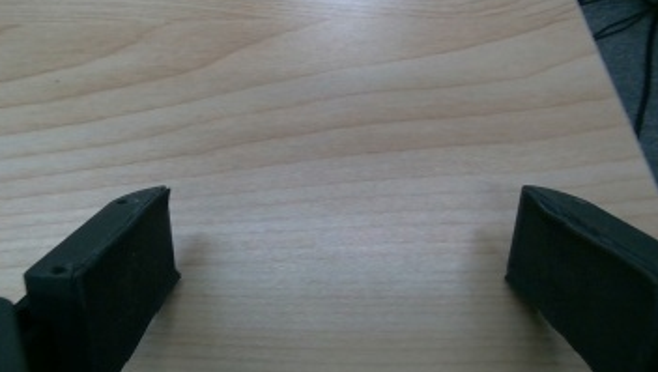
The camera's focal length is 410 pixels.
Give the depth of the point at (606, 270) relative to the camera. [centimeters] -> The camera is 7.0 centimeters from the point at (606, 270).
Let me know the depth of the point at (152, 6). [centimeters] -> About 14.4 centimeters from the camera.
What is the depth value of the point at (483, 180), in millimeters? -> I'd say 119 millimeters.
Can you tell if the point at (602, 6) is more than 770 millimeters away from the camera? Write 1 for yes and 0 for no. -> 1
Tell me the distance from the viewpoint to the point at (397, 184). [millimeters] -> The point at (397, 184) sits about 118 millimeters away.
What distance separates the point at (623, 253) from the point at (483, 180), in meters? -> That's roughly 0.054 meters.
